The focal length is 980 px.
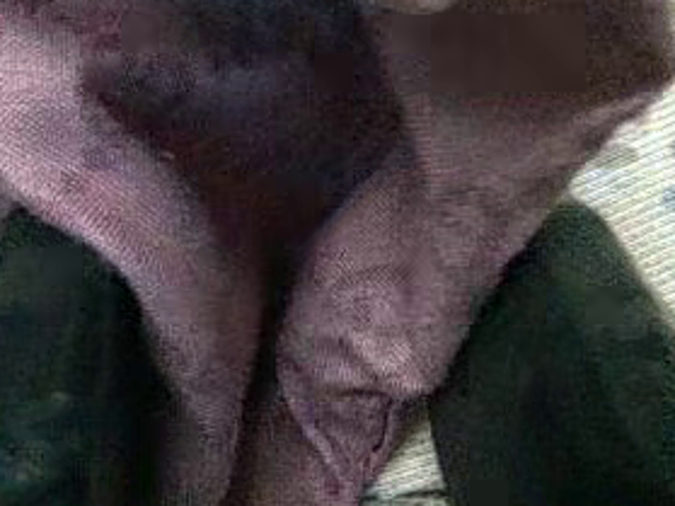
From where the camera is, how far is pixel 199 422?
8.4 cm

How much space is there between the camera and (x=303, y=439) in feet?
0.32

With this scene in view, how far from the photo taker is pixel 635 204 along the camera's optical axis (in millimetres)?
86

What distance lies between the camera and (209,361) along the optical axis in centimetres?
8.0

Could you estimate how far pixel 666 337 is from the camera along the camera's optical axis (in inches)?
2.97

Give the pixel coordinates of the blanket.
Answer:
[247,131]

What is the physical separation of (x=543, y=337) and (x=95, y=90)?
3.8 centimetres

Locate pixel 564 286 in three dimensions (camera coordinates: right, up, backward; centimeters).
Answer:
(1.7, -0.2, -7.7)

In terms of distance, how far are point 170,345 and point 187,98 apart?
0.02 m

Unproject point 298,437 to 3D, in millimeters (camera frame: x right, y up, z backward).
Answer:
(-4, -17, -97)

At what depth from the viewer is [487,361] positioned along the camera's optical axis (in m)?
0.08

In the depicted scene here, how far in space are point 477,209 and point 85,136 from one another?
0.03 m

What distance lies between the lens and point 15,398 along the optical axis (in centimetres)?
6.1

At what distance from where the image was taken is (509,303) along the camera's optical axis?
7.9cm
